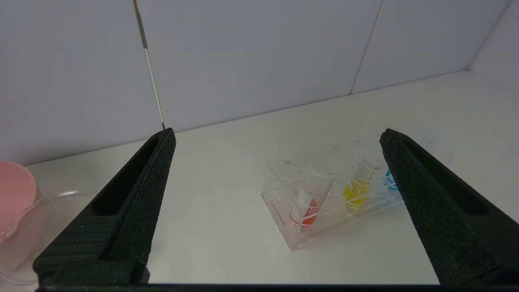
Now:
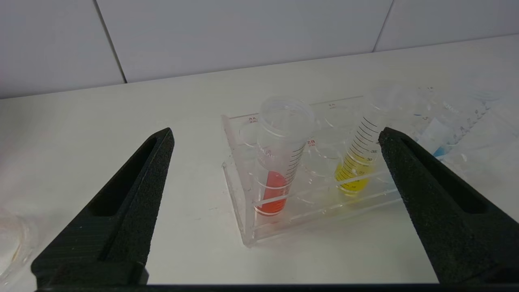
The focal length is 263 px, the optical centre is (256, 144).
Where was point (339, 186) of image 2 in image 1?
[349, 203]
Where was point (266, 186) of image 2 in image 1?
[309, 207]
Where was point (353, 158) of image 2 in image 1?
[357, 183]
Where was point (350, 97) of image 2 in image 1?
[341, 134]
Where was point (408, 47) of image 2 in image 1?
[377, 88]
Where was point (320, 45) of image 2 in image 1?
[313, 94]
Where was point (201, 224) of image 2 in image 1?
[256, 238]
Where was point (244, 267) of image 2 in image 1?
[293, 264]
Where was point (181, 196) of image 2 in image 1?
[237, 220]
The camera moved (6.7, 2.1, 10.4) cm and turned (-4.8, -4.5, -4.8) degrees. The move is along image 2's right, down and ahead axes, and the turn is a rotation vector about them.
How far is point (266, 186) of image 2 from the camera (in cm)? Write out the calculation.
Same point in image 1: (309, 207)
Lens distortion: small
Corrected for the turn = (309, 207) rotated by (4.8, 4.5, 4.8) degrees = (325, 190)
Shift in x = 325 - 266 = 59 px
Pixels from centre = 325 - 256 = 69 px
Depth = (focal length × move right - pixels from centre × move ahead) / shift = (263 × 6.7 - 69 × 10.4) / 59 = (1762.1 - 717.6) / 59 = 1044.5 / 59 = 17.7 cm
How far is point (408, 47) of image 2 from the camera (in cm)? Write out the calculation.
Same point in image 1: (377, 88)
Lens distortion: small
Corrected for the turn = (377, 88) rotated by (4.8, 4.5, 4.8) degrees = (411, 74)
Shift in y = 74 - 47 = 27 px
Pixels from centre = 74 - 144 = -70 px
Depth = (focal length × move down - pixels from centre × move ahead) / shift = (263 × 2.1 - (-70) × 10.4) / 27 = (552.3 - (-728)) / 27 = 1280.3 / 27 = 47.4 cm
